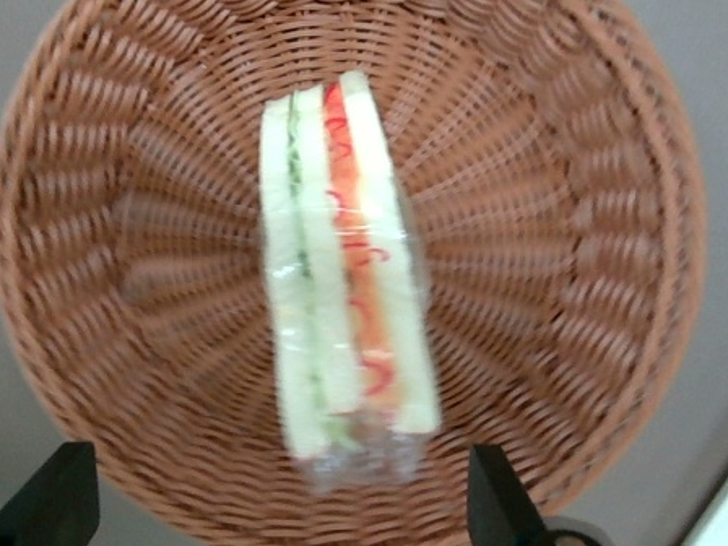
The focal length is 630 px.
What planar nudge makes the fingers point straight at the round reddish-brown wicker basket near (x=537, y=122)? No need to be exact. Don't use digits.
right one hundred three millimetres / up eighty-nine millimetres
What's the remaining forward stroke to the round reddish-brown wicker basket? No need to be exact. Don't use digits.
one hundred thirty-two millimetres
